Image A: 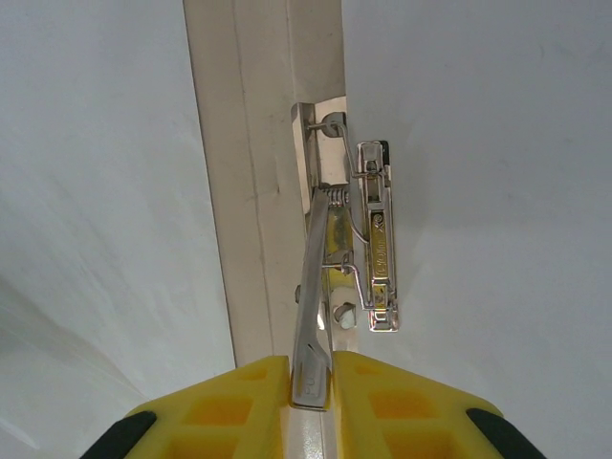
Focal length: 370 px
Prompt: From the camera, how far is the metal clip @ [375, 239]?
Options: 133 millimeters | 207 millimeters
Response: 133 millimeters

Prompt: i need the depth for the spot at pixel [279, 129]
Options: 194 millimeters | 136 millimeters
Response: 136 millimeters

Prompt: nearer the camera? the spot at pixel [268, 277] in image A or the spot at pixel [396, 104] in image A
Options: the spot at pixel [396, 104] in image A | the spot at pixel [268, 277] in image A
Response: the spot at pixel [396, 104] in image A

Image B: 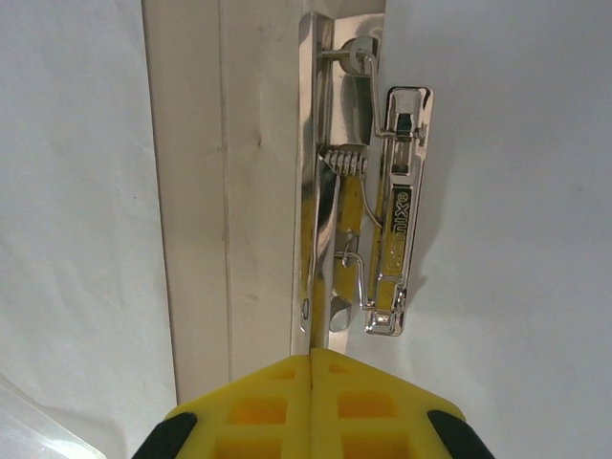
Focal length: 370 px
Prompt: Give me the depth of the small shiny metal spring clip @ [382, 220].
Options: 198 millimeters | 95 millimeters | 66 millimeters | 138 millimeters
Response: 95 millimeters

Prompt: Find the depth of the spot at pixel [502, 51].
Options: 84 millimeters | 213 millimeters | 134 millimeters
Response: 84 millimeters

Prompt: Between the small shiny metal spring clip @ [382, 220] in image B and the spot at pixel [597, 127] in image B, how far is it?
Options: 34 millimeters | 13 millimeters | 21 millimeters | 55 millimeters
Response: 55 millimeters

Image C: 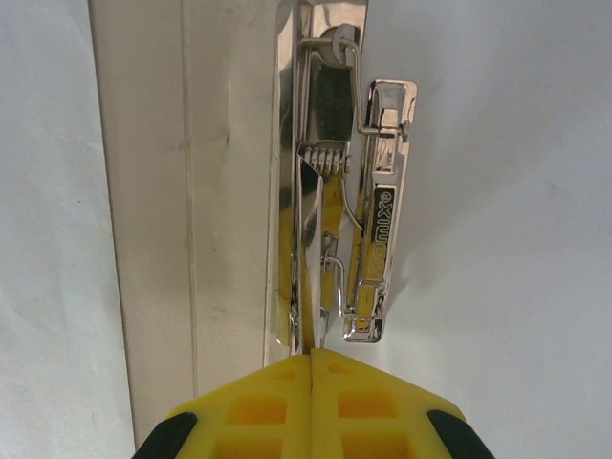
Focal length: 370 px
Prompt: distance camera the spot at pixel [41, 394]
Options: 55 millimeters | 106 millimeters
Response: 106 millimeters

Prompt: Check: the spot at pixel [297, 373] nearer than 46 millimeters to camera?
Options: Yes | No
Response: No

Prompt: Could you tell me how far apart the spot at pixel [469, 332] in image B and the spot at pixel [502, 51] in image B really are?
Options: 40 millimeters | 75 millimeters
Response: 75 millimeters

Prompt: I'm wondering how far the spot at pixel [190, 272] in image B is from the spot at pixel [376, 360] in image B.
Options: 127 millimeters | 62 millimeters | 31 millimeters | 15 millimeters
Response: 62 millimeters

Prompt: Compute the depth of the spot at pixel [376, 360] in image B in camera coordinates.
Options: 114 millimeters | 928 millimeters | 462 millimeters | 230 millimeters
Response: 114 millimeters

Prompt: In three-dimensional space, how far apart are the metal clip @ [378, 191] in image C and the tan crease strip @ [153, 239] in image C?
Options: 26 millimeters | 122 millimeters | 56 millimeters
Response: 56 millimeters

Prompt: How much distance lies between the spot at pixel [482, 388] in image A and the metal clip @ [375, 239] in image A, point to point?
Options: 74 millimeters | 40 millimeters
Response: 74 millimeters

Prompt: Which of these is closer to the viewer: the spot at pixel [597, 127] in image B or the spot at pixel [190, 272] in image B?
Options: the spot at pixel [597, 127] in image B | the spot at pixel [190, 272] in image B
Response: the spot at pixel [597, 127] in image B

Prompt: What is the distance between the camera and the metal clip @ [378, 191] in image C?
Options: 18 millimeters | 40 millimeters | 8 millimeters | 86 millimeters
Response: 86 millimeters

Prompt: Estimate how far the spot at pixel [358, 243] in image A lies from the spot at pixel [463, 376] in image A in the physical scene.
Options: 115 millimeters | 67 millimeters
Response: 67 millimeters

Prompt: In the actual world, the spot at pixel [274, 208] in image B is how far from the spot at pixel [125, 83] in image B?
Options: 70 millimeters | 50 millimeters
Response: 50 millimeters

